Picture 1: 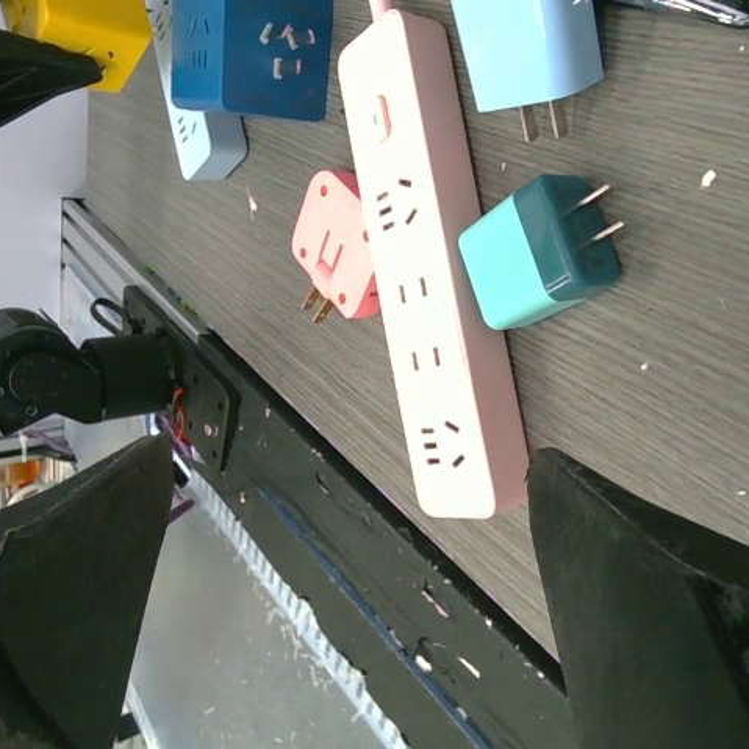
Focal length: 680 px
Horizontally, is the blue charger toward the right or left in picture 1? left
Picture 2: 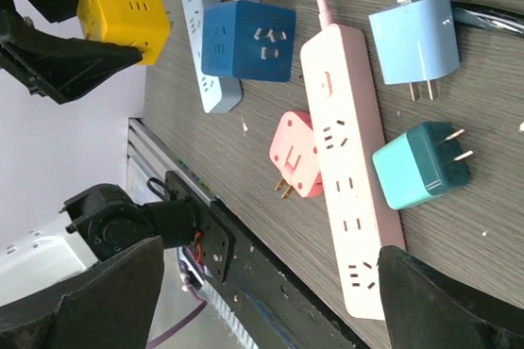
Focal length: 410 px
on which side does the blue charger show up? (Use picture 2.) right
